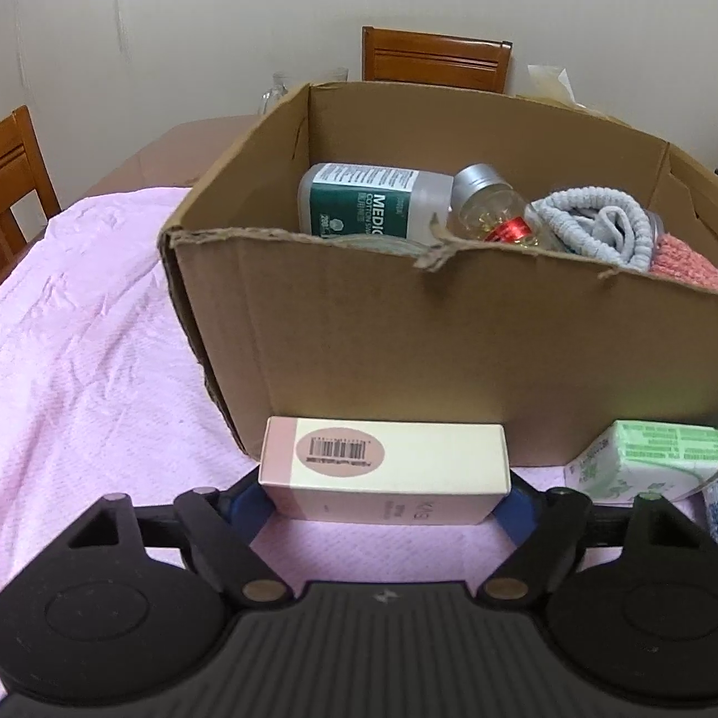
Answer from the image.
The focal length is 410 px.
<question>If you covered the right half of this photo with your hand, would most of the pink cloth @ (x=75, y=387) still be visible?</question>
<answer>yes</answer>
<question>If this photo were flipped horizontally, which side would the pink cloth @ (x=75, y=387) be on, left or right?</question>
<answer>right</answer>
